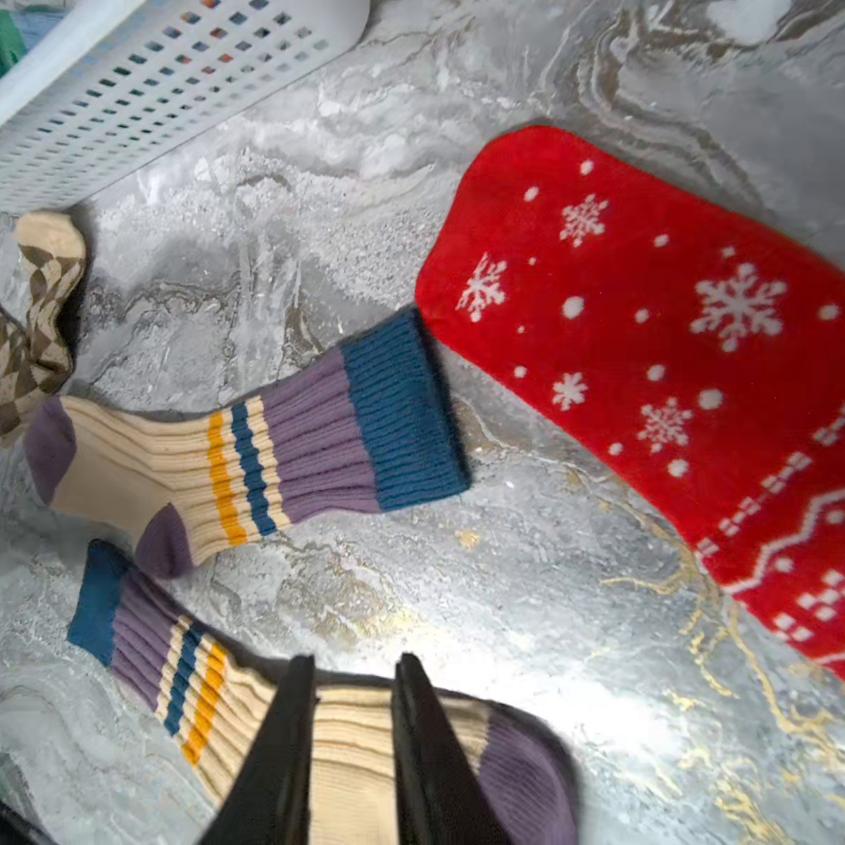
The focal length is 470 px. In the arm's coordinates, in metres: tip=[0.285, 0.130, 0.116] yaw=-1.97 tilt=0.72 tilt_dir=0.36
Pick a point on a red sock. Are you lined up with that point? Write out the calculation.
Red sock: at (831, 429)
Where the gripper would land if it went straight down: (503, 564)
Error right in the picture ≈ 0.093 m
Error up in the picture ≈ 0.050 m
Picture right, in the arm's axes = (cos(yaw), sin(yaw)) = (cos(-1.97), sin(-1.97)) = (-0.389, -0.921)
Picture up, in the arm's axes = (-sin(yaw), cos(yaw)) = (0.921, -0.389)
Move = error right * picture right + error up * picture up = 0.093 * (-0.389, -0.921) + 0.050 * (0.921, -0.389) = (0.010, -0.105) m
Goal = tip + move = (0.285, 0.130) + (0.010, -0.105) = (0.295, 0.025) m
Length of the move = sqrt(0.010^2 + (-0.105)^2) = 0.105 m
Lined up (within 0.02 m)? 0.105 >= 0.02, so no
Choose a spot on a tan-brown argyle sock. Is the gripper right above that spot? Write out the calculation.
Tan-brown argyle sock: at (14, 365)
Where the gripper would land if it went straight down: (503, 564)
Error right in the picture ≈ -0.367 m
Error up in the picture ≈ 0.095 m
Picture right, in the arm's axes = (cos(yaw), sin(yaw)) = (cos(-1.97), sin(-1.97)) = (-0.389, -0.921)
Picture up, in the arm's axes = (-sin(yaw), cos(yaw)) = (0.921, -0.389)
Move = error right * picture right + error up * picture up = -0.367 * (-0.389, -0.921) + 0.095 * (0.921, -0.389) = (0.230, 0.301) m
Goal = tip + move = (0.285, 0.130) + (0.230, 0.301) = (0.515, 0.431) m
Length of the move = sqrt(0.230^2 + 0.301^2) = 0.379 m
Lined up (within 0.02 m)? 0.379 >= 0.02, so no
